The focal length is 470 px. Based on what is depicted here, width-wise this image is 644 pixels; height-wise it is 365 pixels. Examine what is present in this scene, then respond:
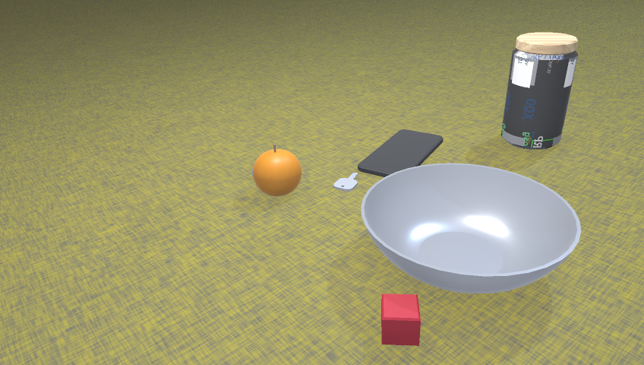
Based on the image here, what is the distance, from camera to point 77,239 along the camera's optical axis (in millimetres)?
522

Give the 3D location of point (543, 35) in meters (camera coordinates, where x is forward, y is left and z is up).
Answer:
(0.637, -0.301, 0.200)

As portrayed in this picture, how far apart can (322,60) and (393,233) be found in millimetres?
797

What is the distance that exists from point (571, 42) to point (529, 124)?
0.114 meters

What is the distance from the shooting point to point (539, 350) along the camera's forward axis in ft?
1.170

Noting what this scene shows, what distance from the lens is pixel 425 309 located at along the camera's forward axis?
400 millimetres

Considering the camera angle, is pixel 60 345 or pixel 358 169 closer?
pixel 60 345

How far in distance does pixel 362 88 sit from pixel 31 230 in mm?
639

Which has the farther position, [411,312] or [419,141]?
[419,141]

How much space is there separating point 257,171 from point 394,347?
27.6 centimetres

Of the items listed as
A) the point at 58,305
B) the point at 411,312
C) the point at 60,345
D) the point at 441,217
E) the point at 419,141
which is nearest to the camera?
the point at 411,312

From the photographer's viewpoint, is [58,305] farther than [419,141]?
No

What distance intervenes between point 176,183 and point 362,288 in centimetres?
32.2

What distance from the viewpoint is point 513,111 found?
2.150 feet

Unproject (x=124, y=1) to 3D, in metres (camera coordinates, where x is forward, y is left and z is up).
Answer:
(2.555, 1.078, 0.983)

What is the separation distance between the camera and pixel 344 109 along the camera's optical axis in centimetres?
85.1

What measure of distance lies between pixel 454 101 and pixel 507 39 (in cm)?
55.6

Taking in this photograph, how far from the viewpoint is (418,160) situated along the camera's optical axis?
0.634 metres

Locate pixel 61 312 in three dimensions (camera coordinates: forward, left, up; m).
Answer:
(0.420, 0.233, -0.117)

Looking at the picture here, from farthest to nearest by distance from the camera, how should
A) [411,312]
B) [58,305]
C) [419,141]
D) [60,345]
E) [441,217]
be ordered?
[419,141], [441,217], [58,305], [60,345], [411,312]

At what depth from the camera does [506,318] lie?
1.269 feet

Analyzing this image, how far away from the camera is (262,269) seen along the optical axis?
459mm

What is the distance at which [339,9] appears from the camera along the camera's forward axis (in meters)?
1.913
